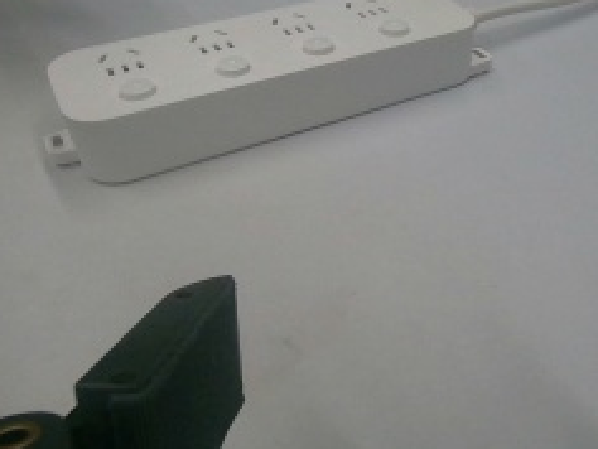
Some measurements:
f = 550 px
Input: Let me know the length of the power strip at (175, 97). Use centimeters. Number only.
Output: 19.1
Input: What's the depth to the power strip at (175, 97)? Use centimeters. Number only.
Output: 22.7
